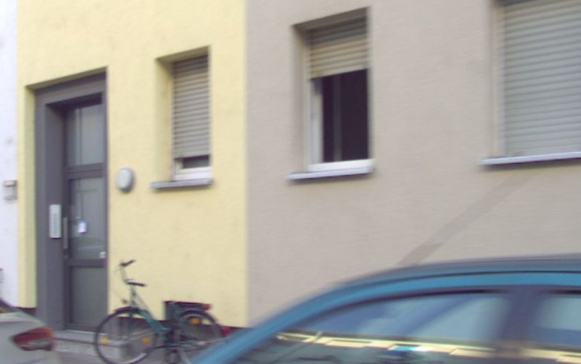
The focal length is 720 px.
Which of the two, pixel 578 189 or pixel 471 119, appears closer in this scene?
pixel 578 189

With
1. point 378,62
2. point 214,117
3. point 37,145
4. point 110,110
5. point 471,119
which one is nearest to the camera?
point 471,119

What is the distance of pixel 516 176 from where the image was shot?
225 inches

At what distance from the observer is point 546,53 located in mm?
5915

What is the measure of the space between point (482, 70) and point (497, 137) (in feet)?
1.71

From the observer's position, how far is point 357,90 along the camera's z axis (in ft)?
28.8

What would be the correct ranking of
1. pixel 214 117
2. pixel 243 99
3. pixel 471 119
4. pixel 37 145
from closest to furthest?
pixel 471 119 < pixel 243 99 < pixel 214 117 < pixel 37 145

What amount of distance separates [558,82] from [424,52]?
103 centimetres

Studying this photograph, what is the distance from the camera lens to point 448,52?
6118 millimetres

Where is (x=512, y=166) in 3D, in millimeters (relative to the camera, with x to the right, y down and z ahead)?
(1657, -99, 5776)

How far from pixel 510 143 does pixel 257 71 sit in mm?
2437

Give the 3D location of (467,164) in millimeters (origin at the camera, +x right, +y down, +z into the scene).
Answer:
(1368, -123, 5939)

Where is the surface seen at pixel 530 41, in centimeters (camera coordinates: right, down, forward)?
(183, -105, 601)

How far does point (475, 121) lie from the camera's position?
19.4 ft

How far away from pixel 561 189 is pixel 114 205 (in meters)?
4.73

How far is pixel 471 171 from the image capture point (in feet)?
19.4

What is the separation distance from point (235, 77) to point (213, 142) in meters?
0.67

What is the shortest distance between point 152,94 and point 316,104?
190cm

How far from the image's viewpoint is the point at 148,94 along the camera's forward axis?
788cm

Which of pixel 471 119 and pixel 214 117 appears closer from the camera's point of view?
pixel 471 119

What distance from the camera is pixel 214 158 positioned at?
7360 millimetres

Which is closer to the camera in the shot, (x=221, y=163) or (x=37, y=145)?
(x=221, y=163)

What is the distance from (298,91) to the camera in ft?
22.8
